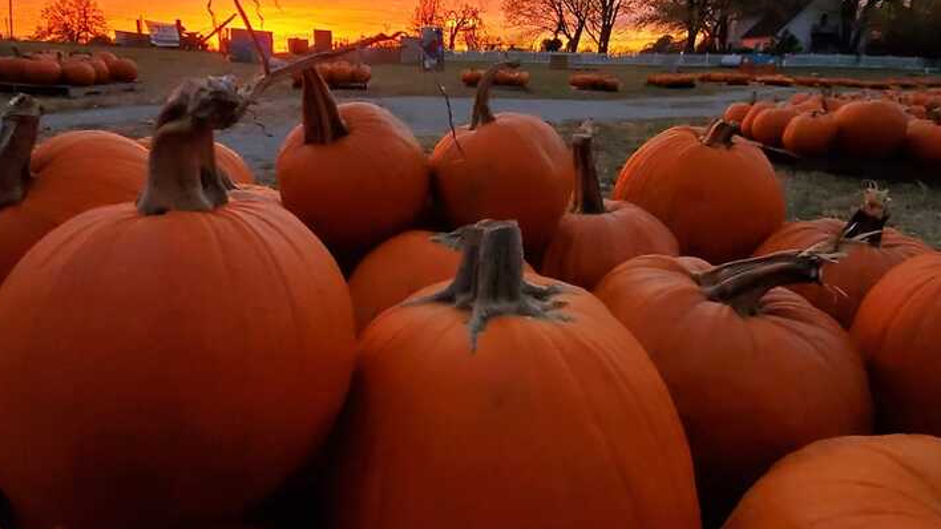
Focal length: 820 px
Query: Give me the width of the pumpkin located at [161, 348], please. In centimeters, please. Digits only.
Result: 33.5
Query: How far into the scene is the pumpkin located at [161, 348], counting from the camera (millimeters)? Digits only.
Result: 564
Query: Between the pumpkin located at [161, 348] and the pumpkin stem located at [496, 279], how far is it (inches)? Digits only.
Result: 9.5
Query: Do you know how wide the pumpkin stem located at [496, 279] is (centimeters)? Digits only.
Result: 6.8
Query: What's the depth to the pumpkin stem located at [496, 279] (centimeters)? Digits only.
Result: 62.1
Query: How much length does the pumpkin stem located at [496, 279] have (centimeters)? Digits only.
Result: 10.4
